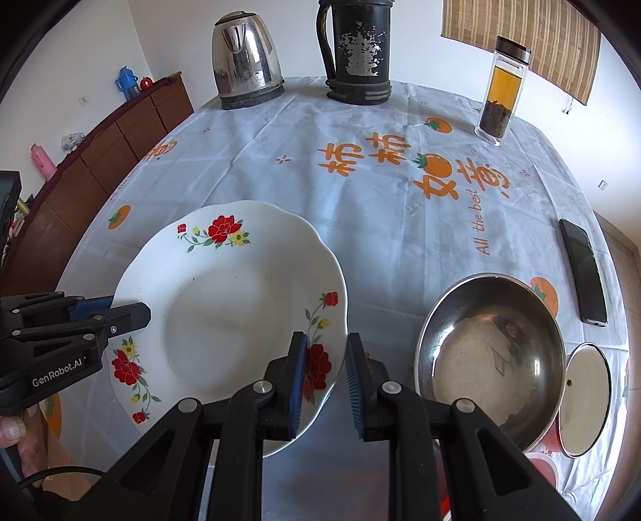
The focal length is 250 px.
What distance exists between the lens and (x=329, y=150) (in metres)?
0.311

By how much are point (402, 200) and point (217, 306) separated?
0.217 metres

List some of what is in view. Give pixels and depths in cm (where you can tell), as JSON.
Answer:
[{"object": "round lid", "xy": [585, 398]}, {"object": "black jug", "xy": [356, 52]}, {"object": "dark phone", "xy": [583, 270]}, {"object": "table", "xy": [360, 224], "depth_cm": 24.4}, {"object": "steel bowl", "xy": [490, 356], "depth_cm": 15.4}, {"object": "glass tea bottle", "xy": [500, 92]}]

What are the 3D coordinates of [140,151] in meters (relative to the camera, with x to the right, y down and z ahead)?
(-1.521, -1.034, 1.422)

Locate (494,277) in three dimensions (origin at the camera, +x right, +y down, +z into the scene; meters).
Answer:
(0.118, 0.001, 0.139)

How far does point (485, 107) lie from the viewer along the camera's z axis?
0.292m

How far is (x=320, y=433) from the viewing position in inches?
6.07

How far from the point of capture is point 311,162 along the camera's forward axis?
0.982 ft

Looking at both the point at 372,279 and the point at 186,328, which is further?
the point at 372,279

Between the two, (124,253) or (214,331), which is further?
(124,253)

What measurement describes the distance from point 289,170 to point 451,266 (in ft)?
0.739

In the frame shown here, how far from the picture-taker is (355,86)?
364 mm

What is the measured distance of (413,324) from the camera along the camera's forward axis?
7.50 inches

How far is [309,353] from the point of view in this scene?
124 mm

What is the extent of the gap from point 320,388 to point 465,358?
4.62 inches

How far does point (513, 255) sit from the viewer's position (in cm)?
21.4

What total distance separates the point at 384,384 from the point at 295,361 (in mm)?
36

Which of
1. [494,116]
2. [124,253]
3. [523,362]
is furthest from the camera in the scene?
[494,116]
